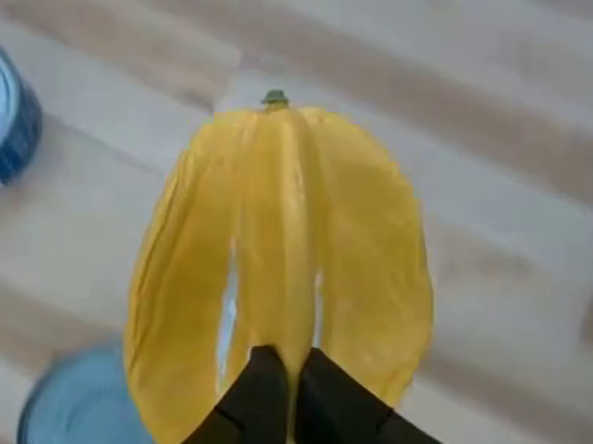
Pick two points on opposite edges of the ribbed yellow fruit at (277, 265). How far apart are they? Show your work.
Physical span ≈ 7.5 cm
Edge pixels: (129, 294), (422, 238)
Span in the image = √((422 - 129)² + (294 - 238)²) = 298 px
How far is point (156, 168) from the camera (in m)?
0.289
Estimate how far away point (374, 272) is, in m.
0.125
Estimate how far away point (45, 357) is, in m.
0.272
